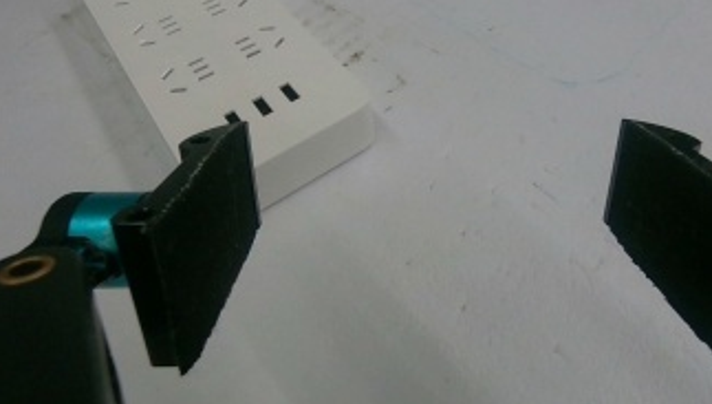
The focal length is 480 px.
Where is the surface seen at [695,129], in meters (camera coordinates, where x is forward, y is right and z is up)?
(0.226, 0.171, 0.036)

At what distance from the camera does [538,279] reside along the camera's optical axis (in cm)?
19.4

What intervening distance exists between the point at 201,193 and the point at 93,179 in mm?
182

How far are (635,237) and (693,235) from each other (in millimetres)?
17

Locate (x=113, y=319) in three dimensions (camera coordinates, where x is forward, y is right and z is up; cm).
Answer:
(20.3, -9.7, -4.7)

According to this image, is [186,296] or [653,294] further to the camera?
[653,294]

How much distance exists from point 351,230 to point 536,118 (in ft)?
0.369

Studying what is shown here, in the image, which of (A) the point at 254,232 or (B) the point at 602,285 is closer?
(A) the point at 254,232

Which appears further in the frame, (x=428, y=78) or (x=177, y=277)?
(x=428, y=78)

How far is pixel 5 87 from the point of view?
11.18 inches

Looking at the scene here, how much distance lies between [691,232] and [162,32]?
0.831ft

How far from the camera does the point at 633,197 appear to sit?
0.096 meters

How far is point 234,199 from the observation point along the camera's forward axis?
0.104 metres

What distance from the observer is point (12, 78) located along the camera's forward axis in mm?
287

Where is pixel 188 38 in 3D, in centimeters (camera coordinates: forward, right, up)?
(24.8, -8.5, 8.4)

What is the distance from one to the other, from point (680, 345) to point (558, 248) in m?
0.056

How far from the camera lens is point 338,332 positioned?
0.191m

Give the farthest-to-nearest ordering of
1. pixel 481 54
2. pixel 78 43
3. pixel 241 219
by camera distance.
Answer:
pixel 78 43 > pixel 481 54 > pixel 241 219

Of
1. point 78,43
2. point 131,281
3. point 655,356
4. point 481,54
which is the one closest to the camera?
point 131,281

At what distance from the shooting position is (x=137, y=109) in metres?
0.265

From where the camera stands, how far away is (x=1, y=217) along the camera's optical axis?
236mm

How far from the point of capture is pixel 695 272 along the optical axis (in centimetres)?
8.0

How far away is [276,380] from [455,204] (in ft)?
0.341
